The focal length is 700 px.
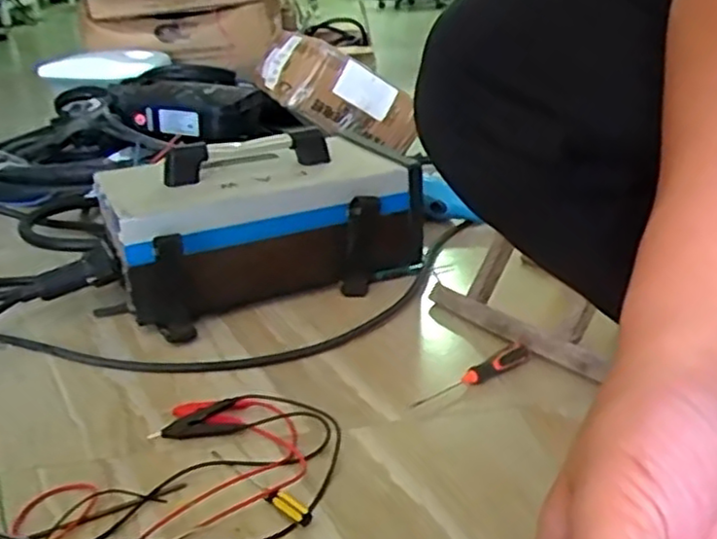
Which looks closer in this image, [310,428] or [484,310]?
[310,428]

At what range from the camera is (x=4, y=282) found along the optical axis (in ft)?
3.64

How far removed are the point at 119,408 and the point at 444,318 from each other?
0.43 meters

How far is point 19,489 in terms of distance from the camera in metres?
0.64

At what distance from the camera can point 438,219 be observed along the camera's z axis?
1.24 metres

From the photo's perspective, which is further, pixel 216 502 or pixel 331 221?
pixel 331 221

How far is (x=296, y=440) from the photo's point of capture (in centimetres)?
69.6

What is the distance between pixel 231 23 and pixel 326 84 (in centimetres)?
106.7

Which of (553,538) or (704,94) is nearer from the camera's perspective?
(553,538)

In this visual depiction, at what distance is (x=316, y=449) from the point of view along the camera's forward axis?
687mm

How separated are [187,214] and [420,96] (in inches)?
20.04

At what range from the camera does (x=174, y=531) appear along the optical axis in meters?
0.58

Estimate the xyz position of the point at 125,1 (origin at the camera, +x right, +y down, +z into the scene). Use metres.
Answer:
(-0.774, -0.891, 2.328)

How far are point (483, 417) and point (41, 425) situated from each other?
47.0cm

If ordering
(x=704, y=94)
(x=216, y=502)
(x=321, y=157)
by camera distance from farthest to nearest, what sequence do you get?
(x=321, y=157)
(x=216, y=502)
(x=704, y=94)

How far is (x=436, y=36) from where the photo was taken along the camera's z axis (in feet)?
1.44

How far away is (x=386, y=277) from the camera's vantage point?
1.04 metres

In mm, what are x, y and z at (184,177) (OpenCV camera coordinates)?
(-245, -129, 982)

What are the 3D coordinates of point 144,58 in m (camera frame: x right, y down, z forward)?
(-0.715, -0.702, 2.334)

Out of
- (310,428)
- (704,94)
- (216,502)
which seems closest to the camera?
(704,94)

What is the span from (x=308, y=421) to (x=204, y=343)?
0.24 metres

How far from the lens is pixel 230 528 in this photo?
0.58m

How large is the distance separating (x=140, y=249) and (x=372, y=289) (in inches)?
13.13
